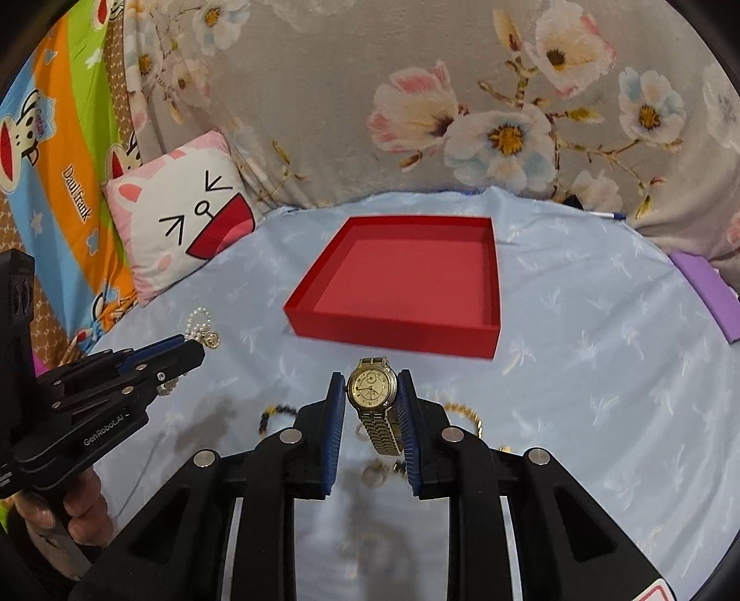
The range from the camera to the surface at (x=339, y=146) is 52 centimetres.
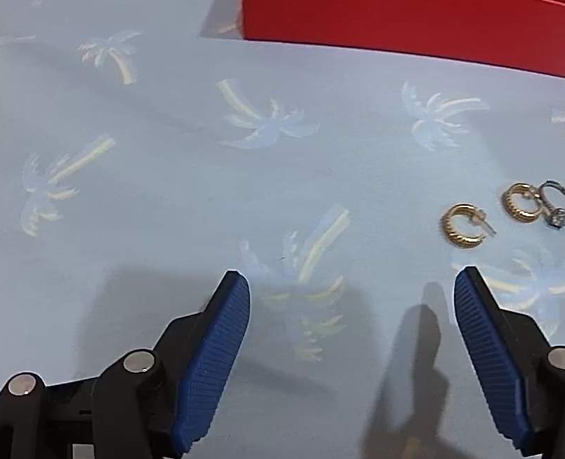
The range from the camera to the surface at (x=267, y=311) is 13 centimetres.
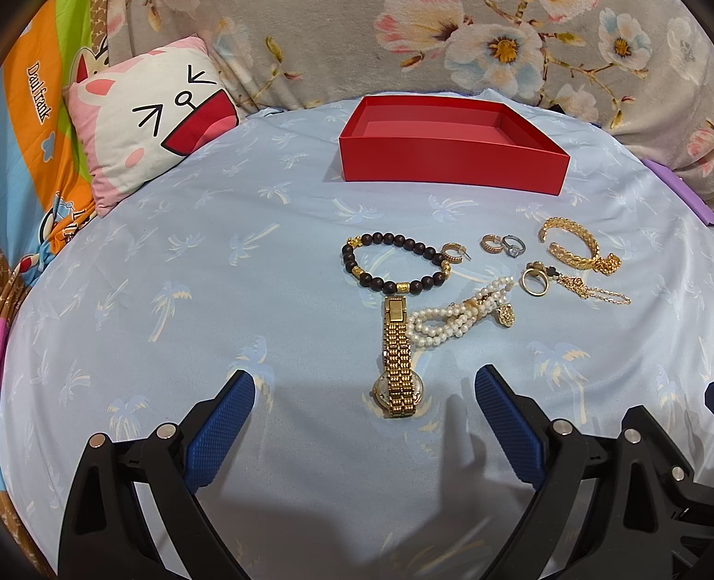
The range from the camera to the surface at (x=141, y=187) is 39 centimetres.
